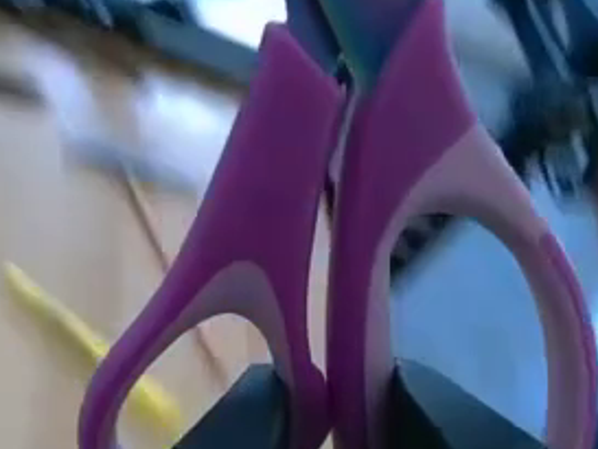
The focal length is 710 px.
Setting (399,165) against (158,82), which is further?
(158,82)

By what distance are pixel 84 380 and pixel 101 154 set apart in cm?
20.5

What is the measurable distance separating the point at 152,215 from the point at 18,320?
15.0 centimetres

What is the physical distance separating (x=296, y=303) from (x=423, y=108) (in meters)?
0.031

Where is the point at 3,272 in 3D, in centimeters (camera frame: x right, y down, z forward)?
(-18.6, 3.0, 42.9)

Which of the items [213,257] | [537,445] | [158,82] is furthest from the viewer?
[158,82]

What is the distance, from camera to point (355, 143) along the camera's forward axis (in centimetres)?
9.6

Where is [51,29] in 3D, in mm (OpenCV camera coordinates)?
(-221, -173, 622)

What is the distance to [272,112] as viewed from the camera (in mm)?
93

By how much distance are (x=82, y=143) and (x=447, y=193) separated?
0.487m

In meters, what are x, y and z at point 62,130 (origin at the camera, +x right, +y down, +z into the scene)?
(-0.185, -0.073, 0.543)

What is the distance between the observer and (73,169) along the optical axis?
0.521 metres

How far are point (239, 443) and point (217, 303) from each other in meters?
0.027

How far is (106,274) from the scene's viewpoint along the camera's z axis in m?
0.473

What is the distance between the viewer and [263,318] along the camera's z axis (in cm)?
9.7

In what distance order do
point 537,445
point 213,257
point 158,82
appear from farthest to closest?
point 158,82 > point 213,257 > point 537,445

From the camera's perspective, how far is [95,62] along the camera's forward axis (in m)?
0.622

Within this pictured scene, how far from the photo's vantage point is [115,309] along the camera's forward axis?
45.7 centimetres

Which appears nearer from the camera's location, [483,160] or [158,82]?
[483,160]

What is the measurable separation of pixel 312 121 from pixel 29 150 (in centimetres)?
46.4

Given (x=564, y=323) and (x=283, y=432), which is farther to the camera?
(x=564, y=323)

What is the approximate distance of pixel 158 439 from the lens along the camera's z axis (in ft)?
1.348

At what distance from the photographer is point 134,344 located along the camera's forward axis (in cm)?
10.0
